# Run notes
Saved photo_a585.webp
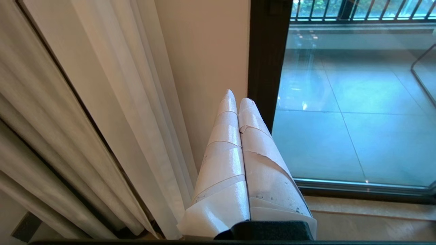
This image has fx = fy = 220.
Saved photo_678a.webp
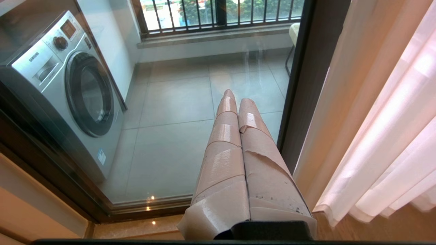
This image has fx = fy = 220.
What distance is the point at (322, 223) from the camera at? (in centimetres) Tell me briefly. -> 112.5 cm from the camera.
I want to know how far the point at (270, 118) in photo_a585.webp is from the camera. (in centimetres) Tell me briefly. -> The camera is 85.7 cm from the point at (270, 118) in photo_a585.webp.
